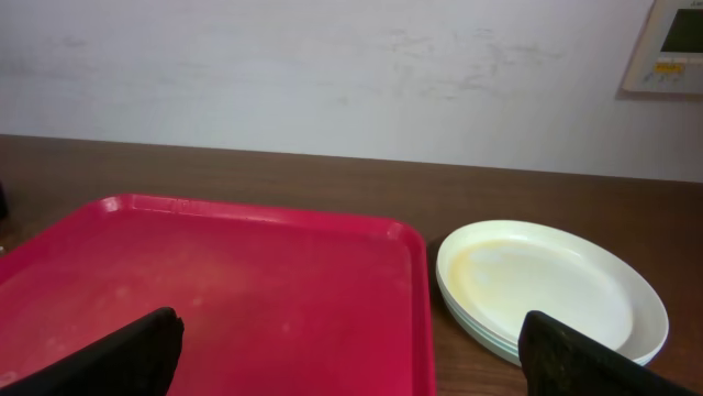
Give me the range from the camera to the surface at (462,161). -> 24.3 inches
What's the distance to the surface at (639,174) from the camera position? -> 23.4 inches
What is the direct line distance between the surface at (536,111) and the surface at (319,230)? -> 15.8 inches
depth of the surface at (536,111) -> 22.2 inches
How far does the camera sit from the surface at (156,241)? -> 15.8 inches
